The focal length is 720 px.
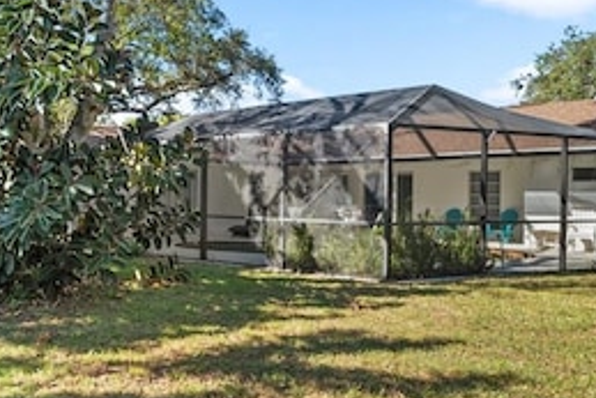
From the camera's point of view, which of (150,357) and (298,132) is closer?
(150,357)

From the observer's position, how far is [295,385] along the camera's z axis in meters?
4.55

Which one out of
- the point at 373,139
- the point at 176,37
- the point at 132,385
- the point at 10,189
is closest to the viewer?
the point at 132,385

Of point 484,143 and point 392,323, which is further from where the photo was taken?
point 484,143

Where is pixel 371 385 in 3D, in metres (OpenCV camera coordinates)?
(0.44, 1.17, 4.59)

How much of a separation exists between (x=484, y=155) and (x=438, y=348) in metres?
6.12

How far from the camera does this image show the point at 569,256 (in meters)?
14.0

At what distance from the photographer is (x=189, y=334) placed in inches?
236

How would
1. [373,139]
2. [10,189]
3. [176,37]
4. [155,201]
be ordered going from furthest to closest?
[176,37] → [373,139] → [155,201] → [10,189]

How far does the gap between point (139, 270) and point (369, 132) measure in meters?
3.66

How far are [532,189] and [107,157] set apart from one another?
1224 centimetres

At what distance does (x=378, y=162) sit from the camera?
34.1 feet

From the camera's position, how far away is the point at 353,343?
226 inches

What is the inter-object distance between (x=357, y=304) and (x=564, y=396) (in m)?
3.37

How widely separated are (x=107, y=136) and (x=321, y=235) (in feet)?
11.6

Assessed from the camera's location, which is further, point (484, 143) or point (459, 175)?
point (459, 175)

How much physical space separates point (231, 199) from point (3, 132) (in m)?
6.73

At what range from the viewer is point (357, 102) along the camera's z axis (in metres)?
11.6

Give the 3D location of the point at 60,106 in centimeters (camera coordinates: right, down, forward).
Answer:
(-265, -102, 767)

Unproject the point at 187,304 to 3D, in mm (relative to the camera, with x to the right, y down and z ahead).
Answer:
(-1191, 1120, 7472)

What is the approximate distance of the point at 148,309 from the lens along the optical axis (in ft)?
23.5

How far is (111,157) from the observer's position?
293 inches

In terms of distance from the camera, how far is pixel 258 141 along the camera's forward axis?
11546 mm
